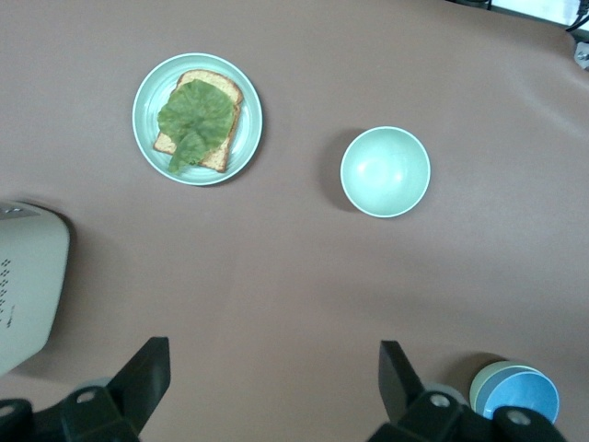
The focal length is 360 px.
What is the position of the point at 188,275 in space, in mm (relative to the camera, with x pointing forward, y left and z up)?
(600, 184, -86)

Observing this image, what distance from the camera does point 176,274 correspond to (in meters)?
0.599

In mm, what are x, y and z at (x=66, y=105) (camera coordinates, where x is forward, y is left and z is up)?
(566, 370, 191)

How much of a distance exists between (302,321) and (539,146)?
0.496 metres

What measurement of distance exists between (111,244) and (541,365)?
77.7 cm

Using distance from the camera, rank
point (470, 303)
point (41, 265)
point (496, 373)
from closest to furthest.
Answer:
1. point (41, 265)
2. point (496, 373)
3. point (470, 303)

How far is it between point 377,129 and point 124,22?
0.429m

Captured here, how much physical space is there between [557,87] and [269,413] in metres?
0.738

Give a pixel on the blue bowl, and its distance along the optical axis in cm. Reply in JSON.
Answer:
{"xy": [523, 388], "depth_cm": 59.7}

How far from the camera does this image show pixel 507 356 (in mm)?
627

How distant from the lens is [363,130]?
1.907 feet

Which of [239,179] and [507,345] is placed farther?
[507,345]

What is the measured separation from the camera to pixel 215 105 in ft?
1.784

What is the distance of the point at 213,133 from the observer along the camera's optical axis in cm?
54.4

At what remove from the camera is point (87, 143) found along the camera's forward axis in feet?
1.880

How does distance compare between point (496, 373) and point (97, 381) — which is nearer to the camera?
point (496, 373)

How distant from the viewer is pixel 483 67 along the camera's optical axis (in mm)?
575

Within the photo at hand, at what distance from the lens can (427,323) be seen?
61.8 cm
